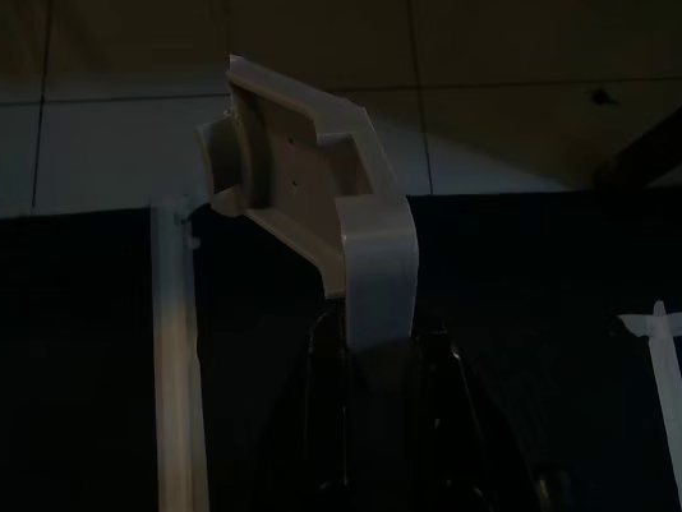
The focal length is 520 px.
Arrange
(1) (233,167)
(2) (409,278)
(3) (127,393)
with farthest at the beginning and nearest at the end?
1. (3) (127,393)
2. (1) (233,167)
3. (2) (409,278)

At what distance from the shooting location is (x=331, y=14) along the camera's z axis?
0.86 m

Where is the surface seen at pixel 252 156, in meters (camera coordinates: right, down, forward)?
(-0.025, -0.028, 0.147)

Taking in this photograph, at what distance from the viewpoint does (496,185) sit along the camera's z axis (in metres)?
0.80

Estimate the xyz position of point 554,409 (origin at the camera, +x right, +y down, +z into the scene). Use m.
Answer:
(0.282, 0.202, 0.702)

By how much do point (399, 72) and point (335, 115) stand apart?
0.79 meters

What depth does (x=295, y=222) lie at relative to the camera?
0.14 meters

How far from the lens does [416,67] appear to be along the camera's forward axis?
85.1 centimetres

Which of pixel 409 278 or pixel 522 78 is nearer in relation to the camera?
pixel 409 278

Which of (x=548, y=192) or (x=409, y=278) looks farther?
(x=548, y=192)

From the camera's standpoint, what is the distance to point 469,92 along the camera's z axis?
0.85m

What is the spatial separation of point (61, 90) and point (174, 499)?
24.51 inches

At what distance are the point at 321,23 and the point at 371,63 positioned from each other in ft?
0.35

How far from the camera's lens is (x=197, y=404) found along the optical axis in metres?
0.67

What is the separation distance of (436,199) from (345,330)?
2.348 ft

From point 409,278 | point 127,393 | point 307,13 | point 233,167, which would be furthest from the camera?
point 307,13

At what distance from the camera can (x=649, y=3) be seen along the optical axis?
90.6cm

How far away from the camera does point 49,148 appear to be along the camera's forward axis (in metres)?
0.76

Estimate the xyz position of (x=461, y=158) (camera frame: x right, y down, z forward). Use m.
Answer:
(0.184, -0.149, 0.811)

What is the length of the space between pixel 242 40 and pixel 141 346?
502 mm

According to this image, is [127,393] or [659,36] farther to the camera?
[659,36]

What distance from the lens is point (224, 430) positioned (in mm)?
666
